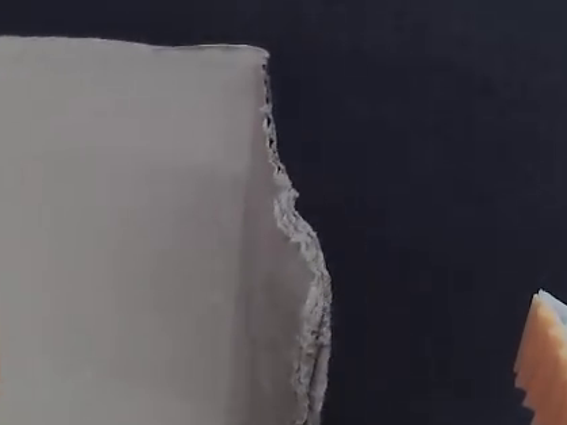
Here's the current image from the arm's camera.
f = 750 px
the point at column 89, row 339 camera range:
7.7 inches
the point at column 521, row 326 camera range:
10.6 inches
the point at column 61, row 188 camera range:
7.5 inches
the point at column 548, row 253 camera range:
10.8 inches
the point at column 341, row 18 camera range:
13.0 inches
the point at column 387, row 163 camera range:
12.0 inches
